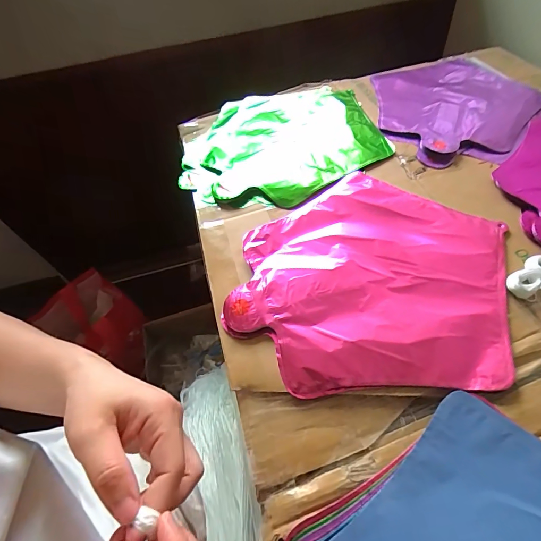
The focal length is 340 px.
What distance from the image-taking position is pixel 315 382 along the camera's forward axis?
0.261 m

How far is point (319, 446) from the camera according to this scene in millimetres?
247

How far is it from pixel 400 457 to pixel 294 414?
0.247 feet

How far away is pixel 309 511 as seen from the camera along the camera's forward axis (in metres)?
0.226

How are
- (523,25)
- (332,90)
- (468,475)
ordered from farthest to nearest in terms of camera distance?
(523,25) > (332,90) > (468,475)

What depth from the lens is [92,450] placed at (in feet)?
0.690

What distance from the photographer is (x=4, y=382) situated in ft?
0.979

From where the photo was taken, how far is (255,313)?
0.961 feet

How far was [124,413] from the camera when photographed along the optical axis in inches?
8.86

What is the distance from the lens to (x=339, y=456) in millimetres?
242

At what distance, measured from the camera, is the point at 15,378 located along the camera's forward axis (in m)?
0.293

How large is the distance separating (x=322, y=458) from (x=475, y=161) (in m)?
0.361

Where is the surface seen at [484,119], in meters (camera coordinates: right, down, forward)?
(0.288, -0.204, 0.418)

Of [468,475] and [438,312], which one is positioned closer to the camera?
[468,475]

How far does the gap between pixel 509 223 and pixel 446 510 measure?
0.255 metres

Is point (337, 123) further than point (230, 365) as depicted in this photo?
Yes

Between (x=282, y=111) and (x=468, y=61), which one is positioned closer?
(x=282, y=111)

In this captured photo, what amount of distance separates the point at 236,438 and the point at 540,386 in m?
0.304

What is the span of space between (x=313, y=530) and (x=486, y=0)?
3.528 ft

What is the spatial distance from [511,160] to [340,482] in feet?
1.271

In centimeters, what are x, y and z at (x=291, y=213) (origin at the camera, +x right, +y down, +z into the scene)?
(2.4, -6.3, 35.9)

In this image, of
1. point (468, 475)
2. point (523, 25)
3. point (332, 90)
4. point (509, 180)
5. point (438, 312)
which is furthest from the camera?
point (523, 25)

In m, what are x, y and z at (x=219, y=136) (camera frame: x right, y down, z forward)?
(-0.072, -0.194, 0.469)
